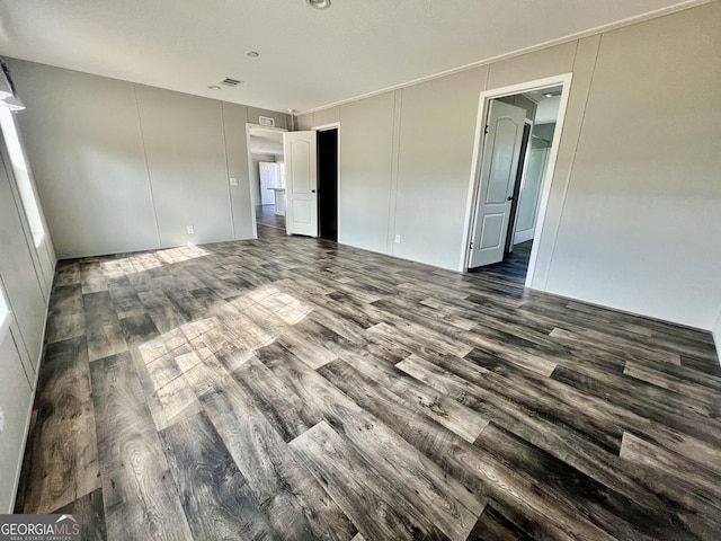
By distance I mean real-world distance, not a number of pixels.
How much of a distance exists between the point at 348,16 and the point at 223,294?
2.87 metres

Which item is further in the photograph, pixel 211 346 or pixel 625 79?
pixel 625 79

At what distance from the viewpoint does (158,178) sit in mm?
4621

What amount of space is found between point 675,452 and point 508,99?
173 inches

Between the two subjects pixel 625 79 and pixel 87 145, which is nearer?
pixel 625 79

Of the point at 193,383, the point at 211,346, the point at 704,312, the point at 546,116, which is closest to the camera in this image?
the point at 193,383

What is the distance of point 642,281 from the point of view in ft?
8.93

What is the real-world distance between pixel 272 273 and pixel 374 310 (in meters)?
1.72

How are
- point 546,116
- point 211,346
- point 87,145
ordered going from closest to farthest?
point 211,346, point 87,145, point 546,116

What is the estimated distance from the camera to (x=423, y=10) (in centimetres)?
231

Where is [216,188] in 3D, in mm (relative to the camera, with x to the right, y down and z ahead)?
(-2683, -1526, 5273)

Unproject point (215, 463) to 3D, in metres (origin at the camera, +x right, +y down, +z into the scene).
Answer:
(-0.63, 0.84, 1.23)

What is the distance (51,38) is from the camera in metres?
2.90

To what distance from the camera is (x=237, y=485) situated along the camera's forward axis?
1145 mm

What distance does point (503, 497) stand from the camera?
3.70 ft

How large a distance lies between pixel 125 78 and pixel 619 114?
19.9ft

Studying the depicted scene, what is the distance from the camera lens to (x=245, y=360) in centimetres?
196

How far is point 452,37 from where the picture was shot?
2754 millimetres

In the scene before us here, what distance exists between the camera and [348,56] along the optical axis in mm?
3207

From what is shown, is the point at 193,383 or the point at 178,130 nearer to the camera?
the point at 193,383

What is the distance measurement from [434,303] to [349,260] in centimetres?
188

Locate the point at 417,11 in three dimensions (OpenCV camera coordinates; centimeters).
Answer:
(47, -213, 233)

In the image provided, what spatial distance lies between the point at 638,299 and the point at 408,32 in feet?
11.1
